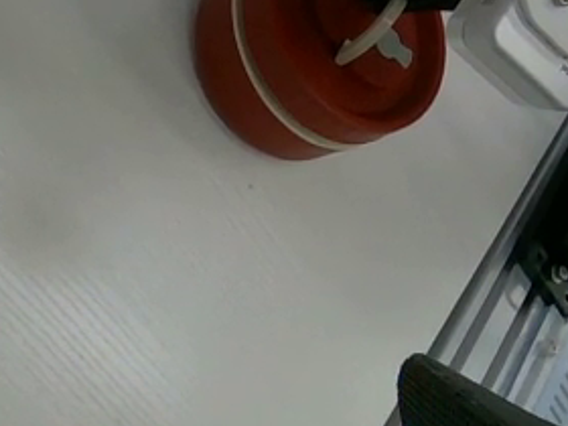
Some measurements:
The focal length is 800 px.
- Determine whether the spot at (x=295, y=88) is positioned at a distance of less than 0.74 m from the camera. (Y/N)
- Y
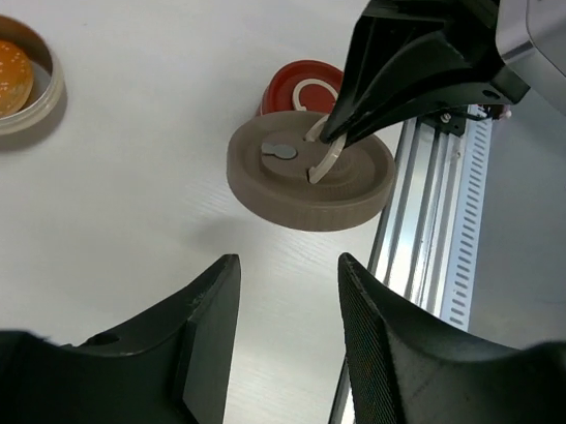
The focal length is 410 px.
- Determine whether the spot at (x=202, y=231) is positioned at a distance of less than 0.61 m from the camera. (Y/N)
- Y
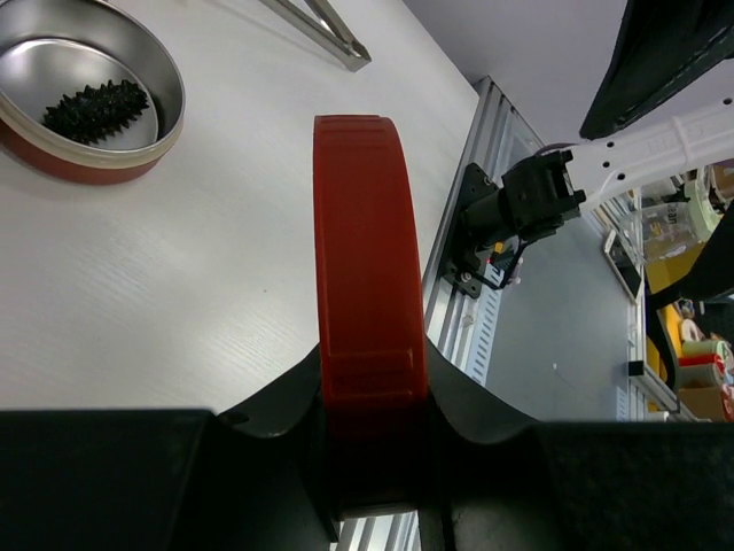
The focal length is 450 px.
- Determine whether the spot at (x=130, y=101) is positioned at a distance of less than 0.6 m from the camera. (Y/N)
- Y
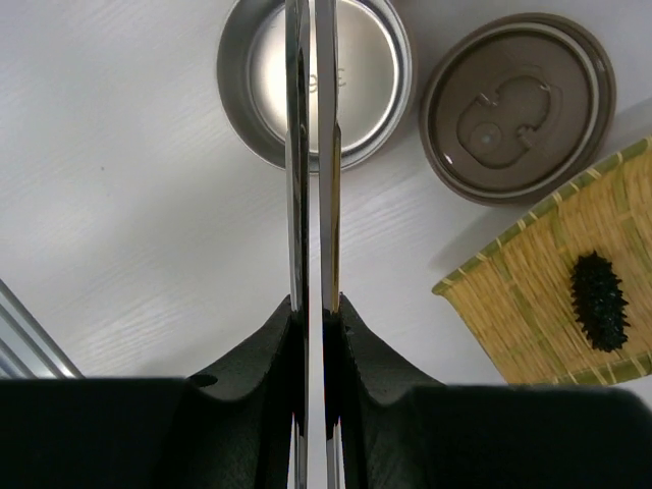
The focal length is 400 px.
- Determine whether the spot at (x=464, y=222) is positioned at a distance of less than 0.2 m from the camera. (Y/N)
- N
